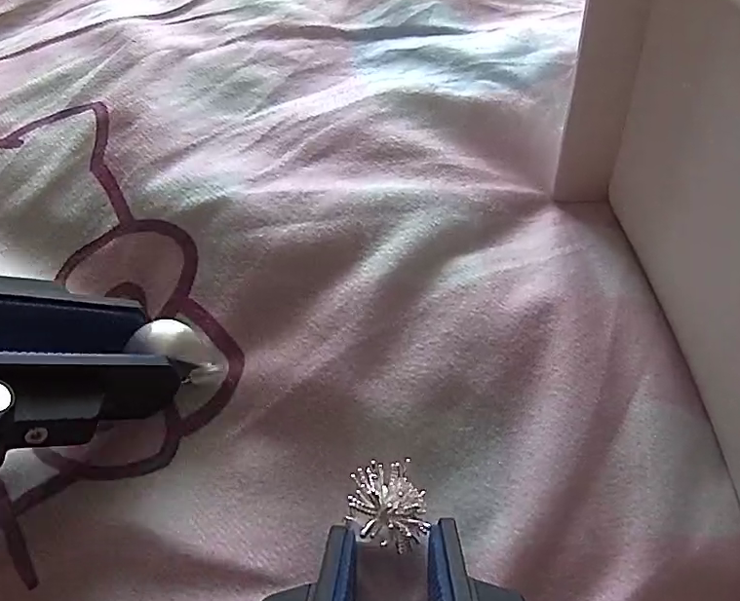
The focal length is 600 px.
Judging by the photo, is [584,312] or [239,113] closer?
[584,312]

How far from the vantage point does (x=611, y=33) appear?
5.72 inches

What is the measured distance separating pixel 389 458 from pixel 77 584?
7.8 centimetres

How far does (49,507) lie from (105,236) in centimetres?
7.8

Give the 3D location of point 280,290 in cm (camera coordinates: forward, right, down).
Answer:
(15.5, -2.3, -0.3)

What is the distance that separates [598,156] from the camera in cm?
17.9

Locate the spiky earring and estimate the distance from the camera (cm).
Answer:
(387,501), 12.3 cm

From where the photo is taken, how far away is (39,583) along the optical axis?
109 millimetres

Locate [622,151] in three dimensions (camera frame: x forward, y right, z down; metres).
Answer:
(0.171, 0.077, -0.049)

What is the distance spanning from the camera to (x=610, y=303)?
6.17 inches

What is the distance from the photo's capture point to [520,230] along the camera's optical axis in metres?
0.179

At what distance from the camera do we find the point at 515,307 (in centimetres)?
15.4

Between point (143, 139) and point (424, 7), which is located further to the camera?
point (424, 7)

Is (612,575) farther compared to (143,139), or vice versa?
(143,139)

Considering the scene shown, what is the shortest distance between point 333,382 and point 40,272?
93mm

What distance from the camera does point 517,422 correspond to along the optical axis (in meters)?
0.135

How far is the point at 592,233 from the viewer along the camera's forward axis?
0.180 metres

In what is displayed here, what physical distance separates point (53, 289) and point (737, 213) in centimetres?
15.9
